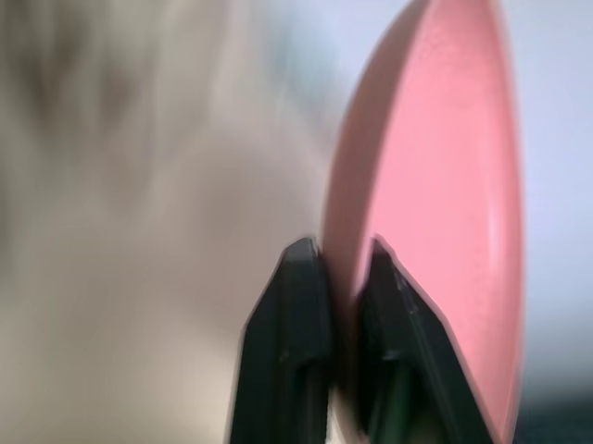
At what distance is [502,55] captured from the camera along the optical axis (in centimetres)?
18.4

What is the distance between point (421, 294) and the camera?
67 mm

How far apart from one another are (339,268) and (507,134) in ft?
0.600

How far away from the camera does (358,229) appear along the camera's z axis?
2.77 inches

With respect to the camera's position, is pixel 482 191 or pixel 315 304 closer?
pixel 315 304

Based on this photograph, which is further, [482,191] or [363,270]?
[482,191]

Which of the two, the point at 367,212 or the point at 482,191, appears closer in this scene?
the point at 367,212

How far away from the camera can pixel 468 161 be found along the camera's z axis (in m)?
0.185

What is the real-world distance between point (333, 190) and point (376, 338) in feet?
0.109

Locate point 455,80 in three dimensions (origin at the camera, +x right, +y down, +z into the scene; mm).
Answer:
(71, -61, 158)

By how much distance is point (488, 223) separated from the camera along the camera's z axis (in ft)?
0.692

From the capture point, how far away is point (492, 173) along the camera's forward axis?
0.678 ft

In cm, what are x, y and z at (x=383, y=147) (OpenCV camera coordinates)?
(1.8, -1.4, 7.0)

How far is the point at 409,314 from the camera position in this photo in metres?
0.063

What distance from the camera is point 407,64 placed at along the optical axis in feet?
0.252

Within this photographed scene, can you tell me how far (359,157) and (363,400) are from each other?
47 mm

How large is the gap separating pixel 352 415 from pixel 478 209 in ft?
0.549

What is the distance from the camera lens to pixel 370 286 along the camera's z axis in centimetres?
6.8

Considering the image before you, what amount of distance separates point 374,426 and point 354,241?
0.034 meters

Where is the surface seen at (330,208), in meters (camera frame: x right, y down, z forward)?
(0.008, -0.003, 0.080)

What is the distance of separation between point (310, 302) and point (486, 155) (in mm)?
176
